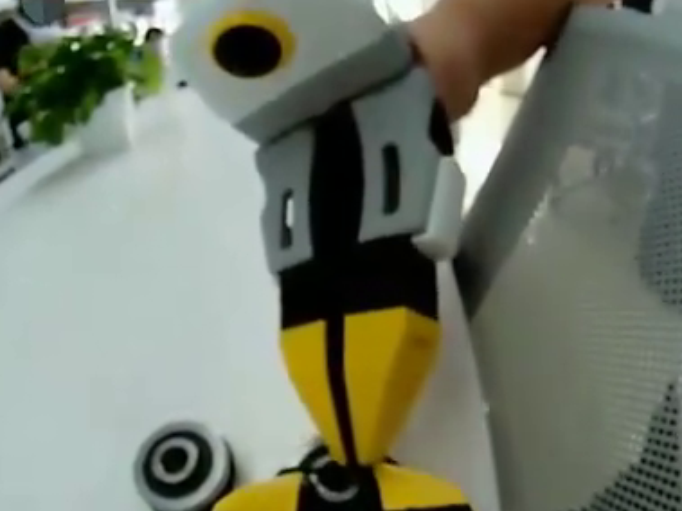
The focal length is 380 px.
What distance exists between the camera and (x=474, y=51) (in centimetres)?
18.8

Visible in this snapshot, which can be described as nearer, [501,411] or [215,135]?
[501,411]

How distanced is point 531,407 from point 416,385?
9.8 centimetres

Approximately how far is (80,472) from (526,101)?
0.333 m

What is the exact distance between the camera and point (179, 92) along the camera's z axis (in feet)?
4.552

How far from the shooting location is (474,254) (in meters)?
0.253

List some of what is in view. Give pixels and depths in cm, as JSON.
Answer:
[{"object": "small metal wheel", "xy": [333, 486], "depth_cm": 11.5}]

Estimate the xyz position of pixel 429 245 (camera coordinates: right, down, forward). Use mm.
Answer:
(25, -3, 109)

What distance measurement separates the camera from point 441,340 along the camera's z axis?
0.628ft

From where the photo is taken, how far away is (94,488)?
0.416ft

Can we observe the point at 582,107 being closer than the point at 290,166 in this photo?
No

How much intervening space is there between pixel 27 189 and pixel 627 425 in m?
0.968

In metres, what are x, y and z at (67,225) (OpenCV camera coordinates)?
(-0.340, -0.047, 0.391)

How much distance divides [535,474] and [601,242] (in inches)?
4.51

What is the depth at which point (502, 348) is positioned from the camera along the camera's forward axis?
203 mm

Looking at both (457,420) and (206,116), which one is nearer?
(457,420)

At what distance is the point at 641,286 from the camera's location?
0.128 m

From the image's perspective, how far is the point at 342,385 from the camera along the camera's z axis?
11.3 centimetres
